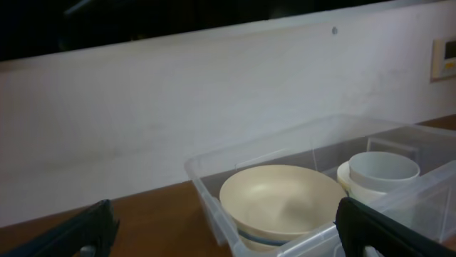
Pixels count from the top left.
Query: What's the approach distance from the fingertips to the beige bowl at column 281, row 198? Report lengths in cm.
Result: ~26.8 cm
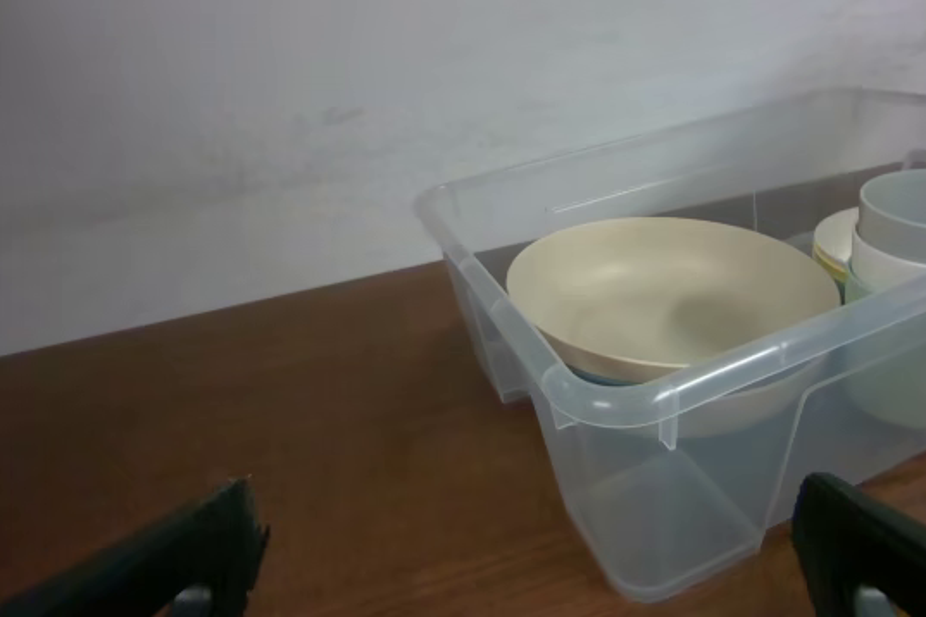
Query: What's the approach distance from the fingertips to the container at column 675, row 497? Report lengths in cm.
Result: ~9.0 cm
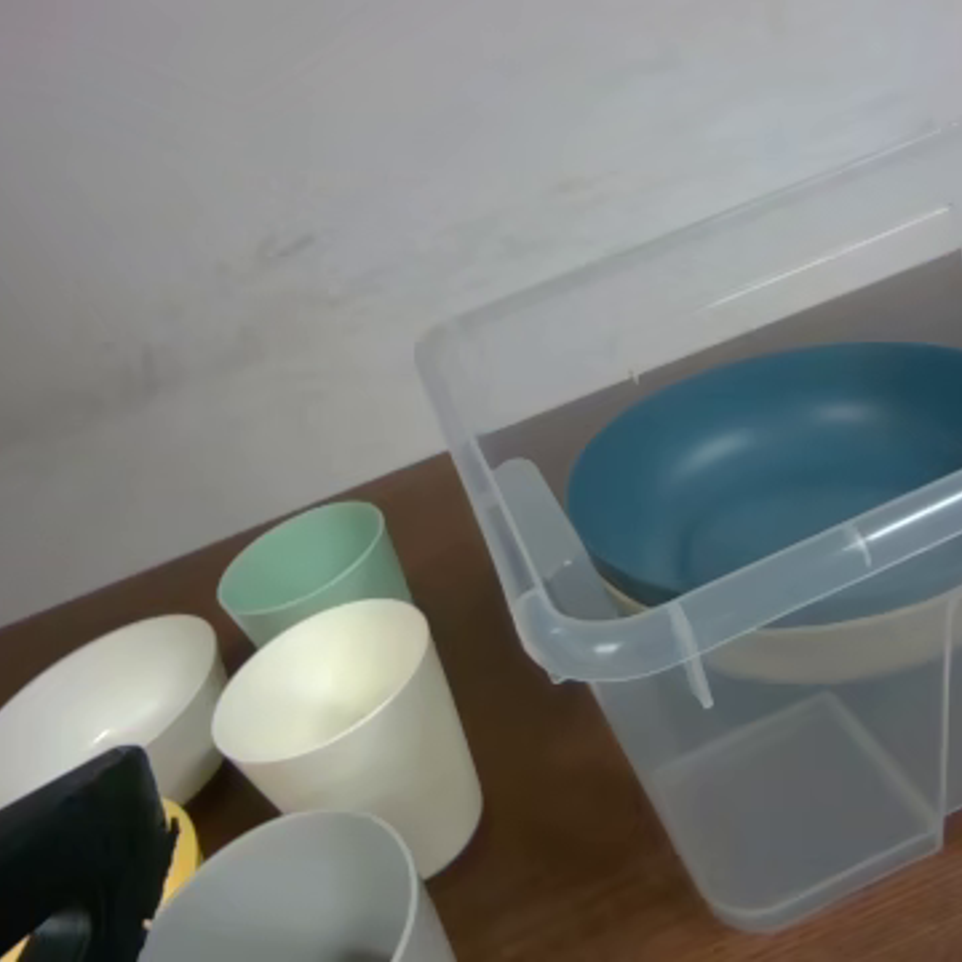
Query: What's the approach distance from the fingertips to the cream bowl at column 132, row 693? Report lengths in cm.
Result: ~27.7 cm
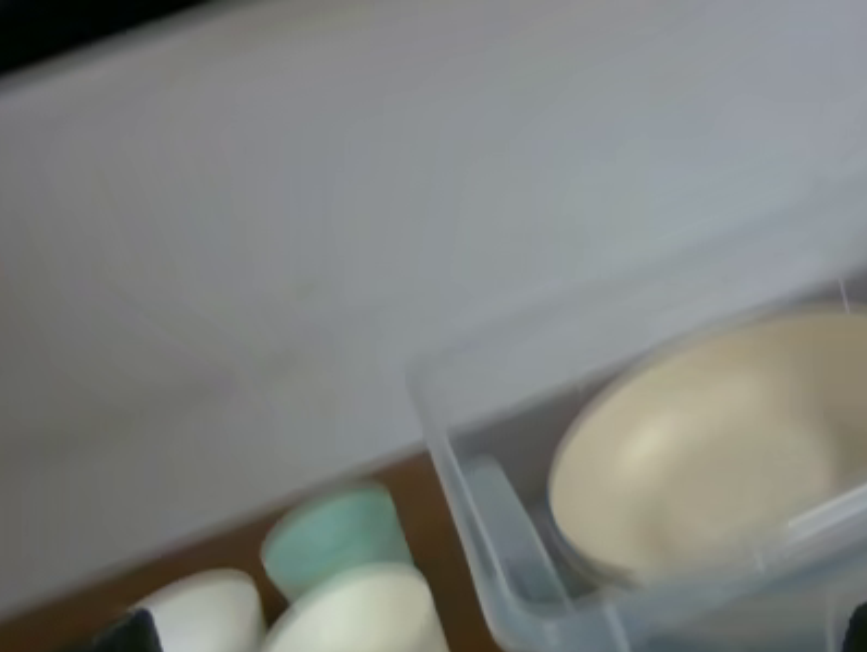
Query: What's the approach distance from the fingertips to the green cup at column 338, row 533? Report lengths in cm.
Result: ~26.6 cm
